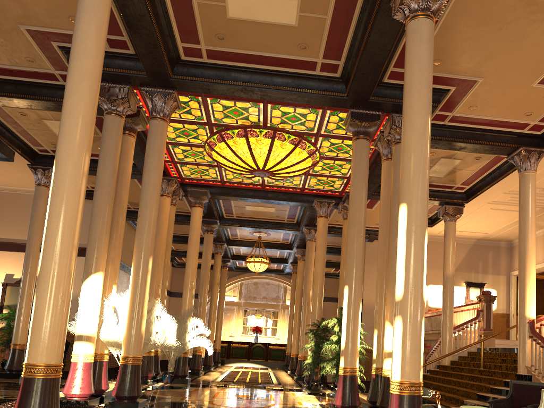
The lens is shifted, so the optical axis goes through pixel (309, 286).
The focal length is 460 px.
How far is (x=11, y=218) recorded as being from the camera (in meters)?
16.3

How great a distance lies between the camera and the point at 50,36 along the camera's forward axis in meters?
7.80

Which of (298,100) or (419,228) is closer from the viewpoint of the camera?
(419,228)

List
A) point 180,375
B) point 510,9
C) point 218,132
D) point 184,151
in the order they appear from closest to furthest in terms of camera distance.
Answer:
1. point 510,9
2. point 218,132
3. point 184,151
4. point 180,375

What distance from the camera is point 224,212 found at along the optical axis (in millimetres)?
17766

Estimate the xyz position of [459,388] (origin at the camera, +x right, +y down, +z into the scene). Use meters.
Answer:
(3.60, 2.40, 10.88)

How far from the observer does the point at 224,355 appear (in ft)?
87.9

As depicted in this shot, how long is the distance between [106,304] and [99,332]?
0.53m

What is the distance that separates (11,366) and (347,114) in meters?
10.7

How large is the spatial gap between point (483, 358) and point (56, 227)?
10966 millimetres

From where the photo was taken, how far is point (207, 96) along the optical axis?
9318mm

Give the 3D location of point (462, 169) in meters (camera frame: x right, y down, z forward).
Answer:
(4.11, -3.14, 12.45)

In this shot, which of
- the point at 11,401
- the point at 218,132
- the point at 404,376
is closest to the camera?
the point at 404,376

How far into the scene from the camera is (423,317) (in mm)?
5268

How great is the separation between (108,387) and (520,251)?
901 centimetres

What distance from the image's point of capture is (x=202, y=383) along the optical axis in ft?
45.8

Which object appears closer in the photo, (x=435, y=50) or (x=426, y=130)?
(x=426, y=130)

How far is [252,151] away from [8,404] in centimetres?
710

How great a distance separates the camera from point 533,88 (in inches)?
337

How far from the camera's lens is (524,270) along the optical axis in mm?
10023

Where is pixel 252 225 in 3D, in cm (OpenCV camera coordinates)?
(-230, -245, 1859)

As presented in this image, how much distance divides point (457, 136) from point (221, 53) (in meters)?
5.31
